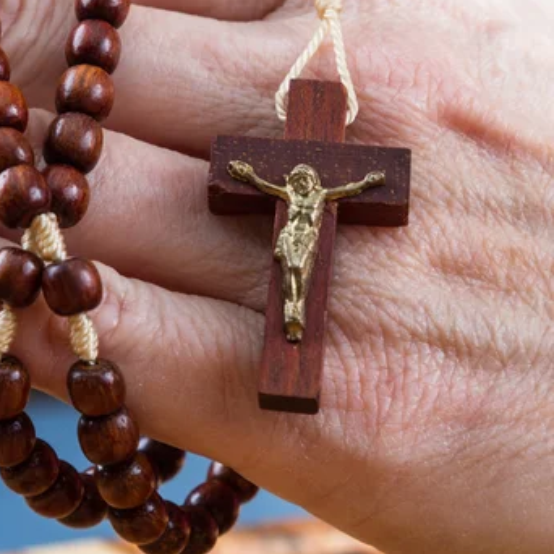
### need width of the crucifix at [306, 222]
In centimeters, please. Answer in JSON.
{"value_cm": 2.5}

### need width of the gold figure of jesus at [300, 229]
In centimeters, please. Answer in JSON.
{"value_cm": 1.9}

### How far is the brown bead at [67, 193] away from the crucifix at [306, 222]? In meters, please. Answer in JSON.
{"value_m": 0.031}

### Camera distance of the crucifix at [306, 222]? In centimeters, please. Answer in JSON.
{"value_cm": 24.8}

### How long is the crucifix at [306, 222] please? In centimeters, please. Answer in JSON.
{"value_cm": 4.2}

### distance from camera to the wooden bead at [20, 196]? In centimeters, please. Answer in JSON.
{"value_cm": 24.5}

